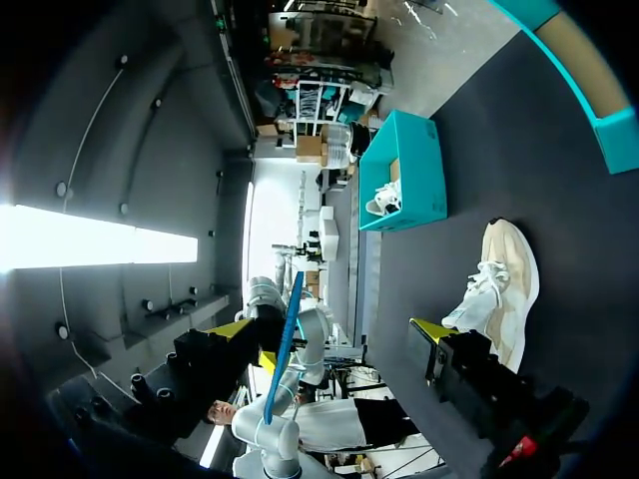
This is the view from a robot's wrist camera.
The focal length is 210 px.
Query: Please tell me whether the point at column 359, row 387 or the point at column 167, row 339 is farther from the camera.
Result: The point at column 167, row 339.
Query: Please tell me whether the point at column 199, row 257 or the point at column 238, row 152 is farther from the camera.
Result: The point at column 238, row 152.
Query: Distance of the point at column 288, row 217 from camera < 2 meters? (yes/no)
Result: No.
Query: what is distance between the point at column 167, row 339 and the point at column 359, row 387
I need it in m.
Result: 2.49 meters.
Query: Range to the point at column 314, row 267 (m)?
Result: 4.67 meters.
Query: distance camera the point at column 269, row 151
I need it in m.
Result: 4.75 meters.
Query: How far is the point at column 288, row 217 located from the point at column 314, row 267 (m)?
Result: 1.34 meters.
